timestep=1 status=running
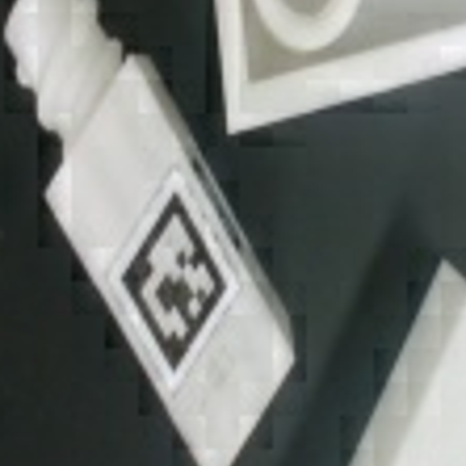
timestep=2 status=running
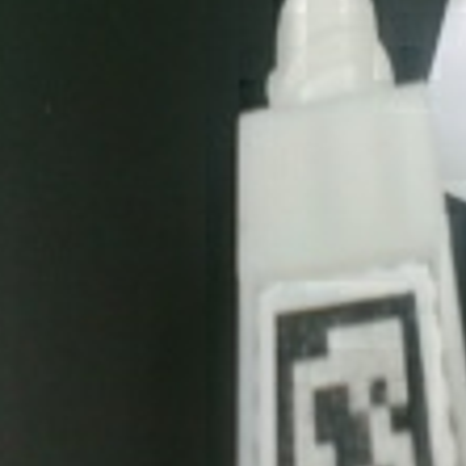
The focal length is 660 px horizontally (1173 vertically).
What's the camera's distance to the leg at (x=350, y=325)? about 3.5 in
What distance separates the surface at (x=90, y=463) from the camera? about 4.8 in
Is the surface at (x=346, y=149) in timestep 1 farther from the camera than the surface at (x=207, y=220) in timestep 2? yes
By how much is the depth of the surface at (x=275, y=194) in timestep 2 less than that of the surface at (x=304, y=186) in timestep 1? 4.1 in
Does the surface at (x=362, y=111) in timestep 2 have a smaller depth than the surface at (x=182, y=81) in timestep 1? yes
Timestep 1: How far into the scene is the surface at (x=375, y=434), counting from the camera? about 7.9 in
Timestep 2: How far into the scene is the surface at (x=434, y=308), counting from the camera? about 3.4 in
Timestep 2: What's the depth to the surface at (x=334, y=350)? about 3.4 in
